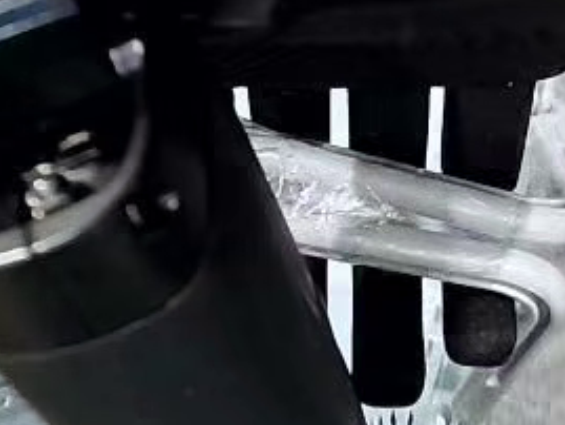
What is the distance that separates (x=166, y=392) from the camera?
0.064 metres

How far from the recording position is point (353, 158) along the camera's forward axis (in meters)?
0.098

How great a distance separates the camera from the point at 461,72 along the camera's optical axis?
7.1 cm

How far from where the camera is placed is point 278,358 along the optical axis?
0.223 feet

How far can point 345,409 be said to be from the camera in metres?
0.080

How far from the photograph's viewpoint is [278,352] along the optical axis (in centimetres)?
6.8

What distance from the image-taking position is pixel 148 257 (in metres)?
0.056

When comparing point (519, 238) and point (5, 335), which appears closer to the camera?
point (5, 335)

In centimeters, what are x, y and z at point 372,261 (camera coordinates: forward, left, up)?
(10.0, -1.5, -0.8)

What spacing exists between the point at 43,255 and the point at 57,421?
0.024 m

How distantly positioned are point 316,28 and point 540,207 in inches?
2.23

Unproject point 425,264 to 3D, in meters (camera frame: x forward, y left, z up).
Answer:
(0.100, -0.023, -0.008)

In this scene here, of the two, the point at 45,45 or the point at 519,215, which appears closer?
the point at 45,45

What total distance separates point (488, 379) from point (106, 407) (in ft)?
0.330

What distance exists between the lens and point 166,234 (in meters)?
0.056

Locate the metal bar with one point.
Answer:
(393,224)
